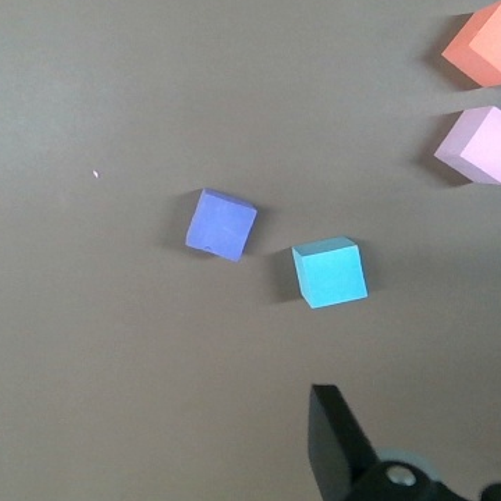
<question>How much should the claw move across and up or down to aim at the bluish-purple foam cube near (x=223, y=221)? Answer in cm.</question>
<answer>right 5.0, up 1.1</answer>
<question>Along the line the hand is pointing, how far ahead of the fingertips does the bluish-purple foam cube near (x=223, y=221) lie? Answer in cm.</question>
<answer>41.1</answer>
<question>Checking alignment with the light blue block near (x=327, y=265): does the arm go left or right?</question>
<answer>right</answer>
